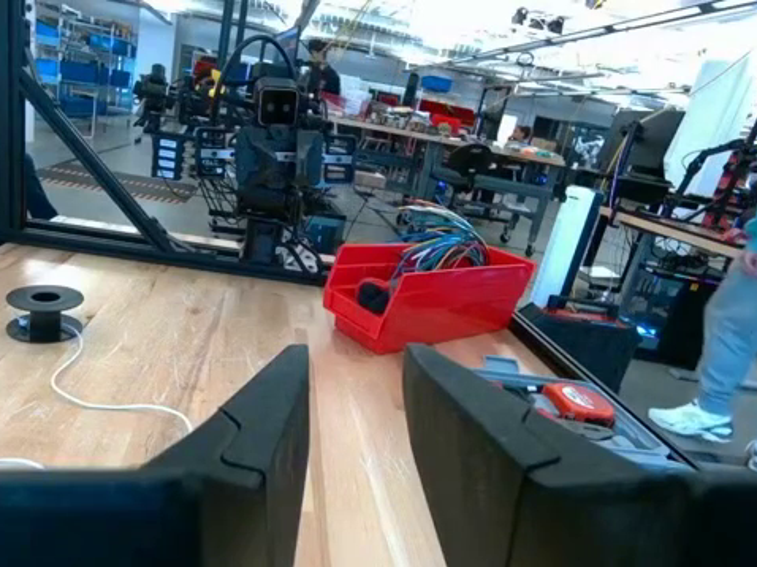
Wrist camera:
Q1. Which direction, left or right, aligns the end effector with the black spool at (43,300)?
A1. Left, as far as I can tell.

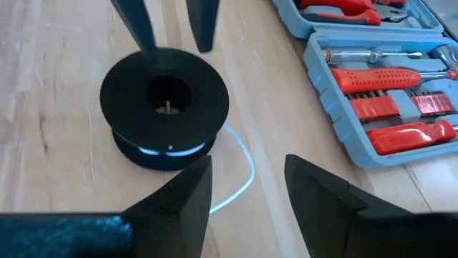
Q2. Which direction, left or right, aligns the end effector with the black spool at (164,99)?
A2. Left, as far as I can tell.

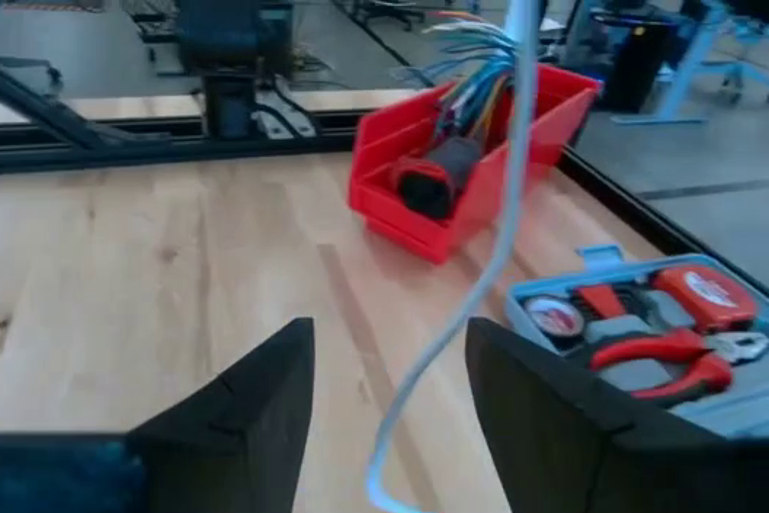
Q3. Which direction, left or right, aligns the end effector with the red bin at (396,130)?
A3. Right, as far as I can tell.

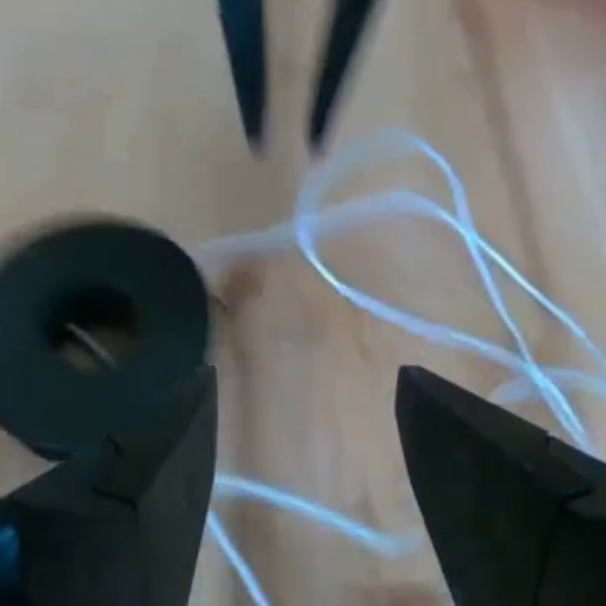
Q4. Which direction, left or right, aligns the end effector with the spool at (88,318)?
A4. Left, as far as I can tell.

